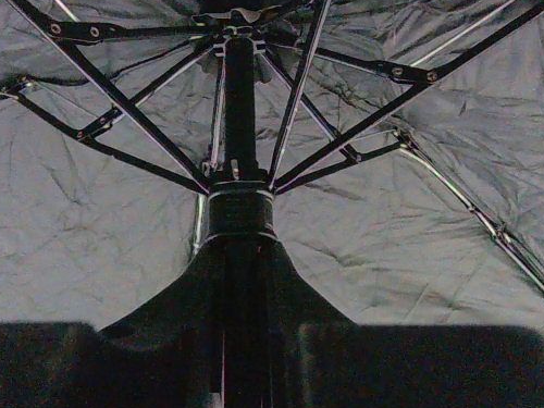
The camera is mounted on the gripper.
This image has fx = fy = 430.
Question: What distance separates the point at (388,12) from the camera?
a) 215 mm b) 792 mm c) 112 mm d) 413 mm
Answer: d

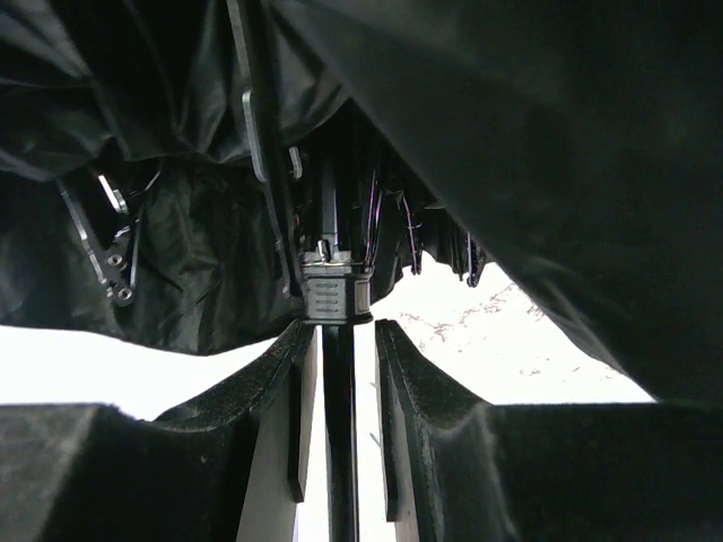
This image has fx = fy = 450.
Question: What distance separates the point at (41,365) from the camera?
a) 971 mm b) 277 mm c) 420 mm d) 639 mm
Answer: d

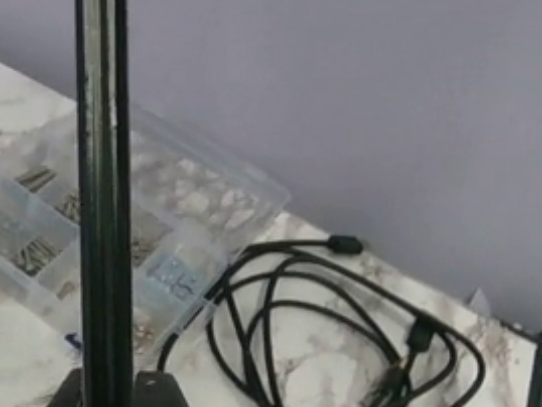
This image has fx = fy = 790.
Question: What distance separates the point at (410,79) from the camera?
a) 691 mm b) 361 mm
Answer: a

